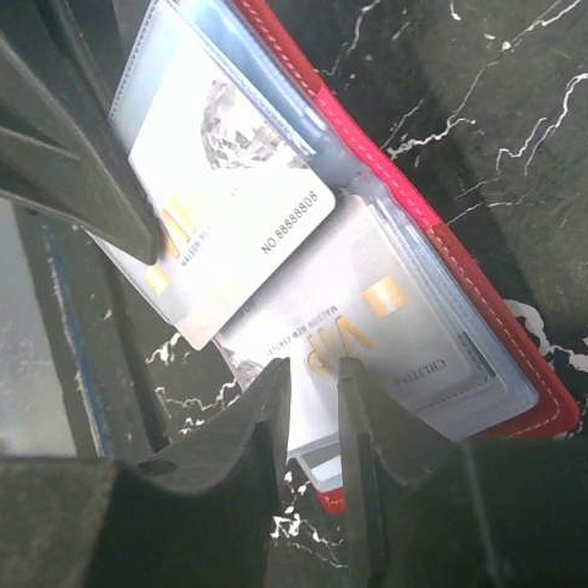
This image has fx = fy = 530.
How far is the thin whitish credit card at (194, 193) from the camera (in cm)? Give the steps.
Physical span ≈ 5.4 cm
Endpoints: (137, 136), (272, 271)
Span in the image = √((272 − 137)² + (271 − 136)²) = 191 px
Distance from the camera = focal length × physical span ÷ span in the image = 530 × 5.4 ÷ 191 = 15.0 cm
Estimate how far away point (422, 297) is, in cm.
13.2
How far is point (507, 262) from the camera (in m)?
0.134
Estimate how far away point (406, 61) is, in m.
0.150
